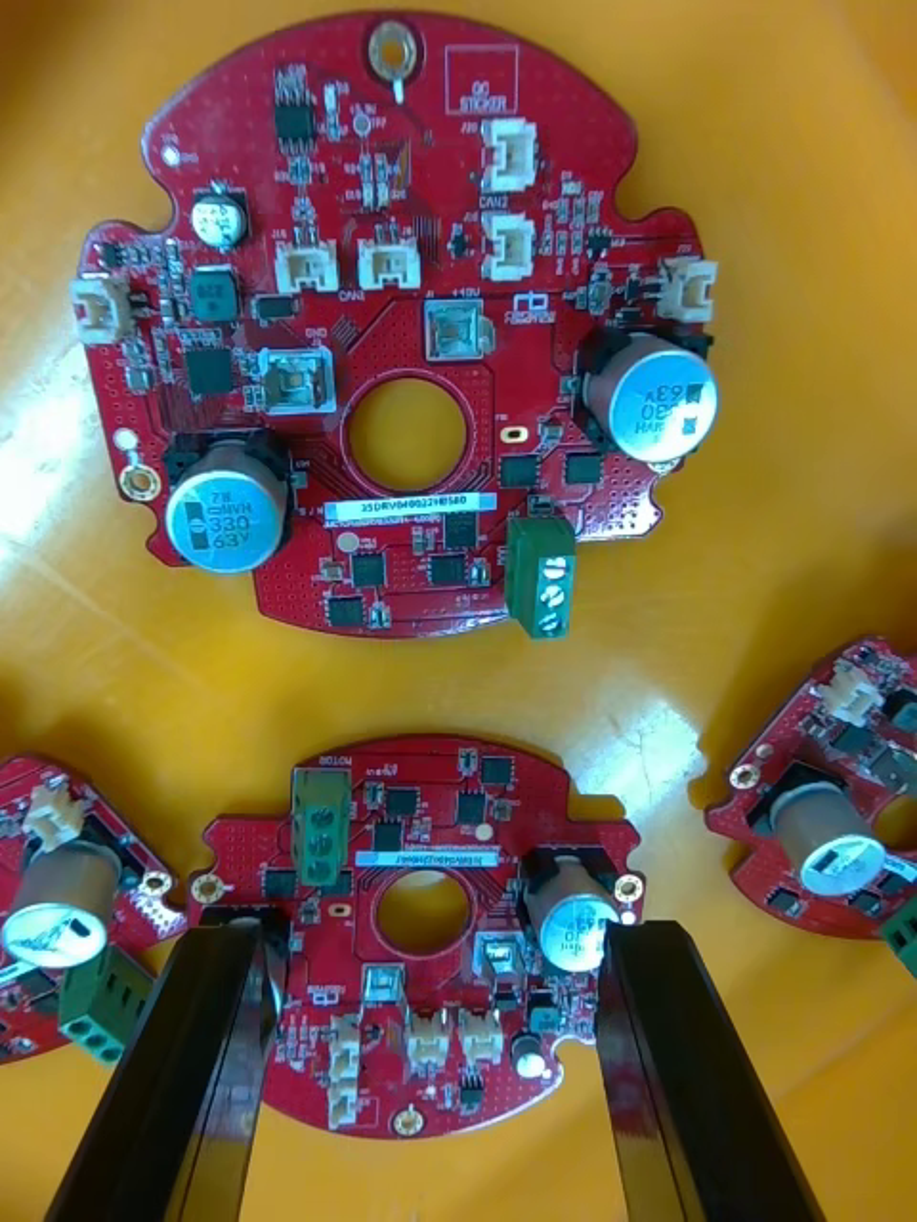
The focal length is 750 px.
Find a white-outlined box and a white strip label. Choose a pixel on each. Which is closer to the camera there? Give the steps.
White-outlined box: pixel (484, 83), depth ≈ 9.6 cm
White strip label: pixel (409, 506), depth ≈ 12.3 cm
Depths: 9.6 < 12.3
Answer: white-outlined box
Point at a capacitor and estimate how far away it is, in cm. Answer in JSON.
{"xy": [224, 518], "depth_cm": 10.3}
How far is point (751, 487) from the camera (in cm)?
13.3
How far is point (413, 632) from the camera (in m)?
0.134
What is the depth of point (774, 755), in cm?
14.5
